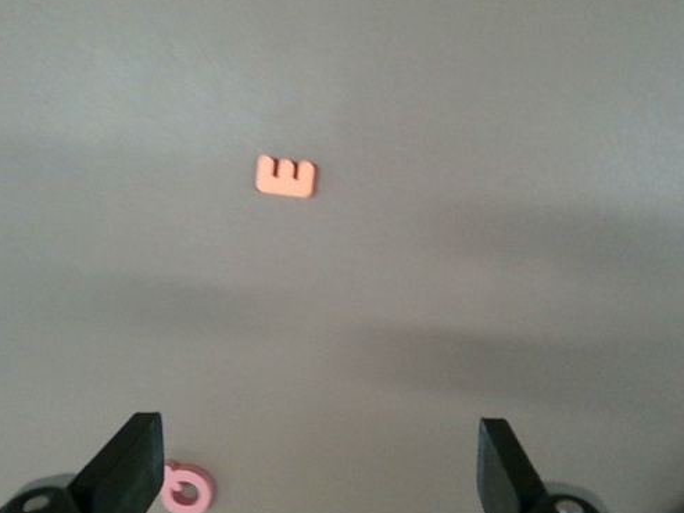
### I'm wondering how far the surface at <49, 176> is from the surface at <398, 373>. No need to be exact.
244 millimetres.

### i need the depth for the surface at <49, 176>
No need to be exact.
328 millimetres.

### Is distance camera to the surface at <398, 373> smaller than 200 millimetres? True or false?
False.

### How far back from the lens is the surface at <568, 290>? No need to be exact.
312 millimetres.

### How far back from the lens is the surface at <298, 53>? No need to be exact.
302 millimetres.

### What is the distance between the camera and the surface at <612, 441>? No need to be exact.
325 millimetres.

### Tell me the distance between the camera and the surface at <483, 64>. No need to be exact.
294 millimetres.

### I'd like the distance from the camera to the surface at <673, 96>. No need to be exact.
288 millimetres.

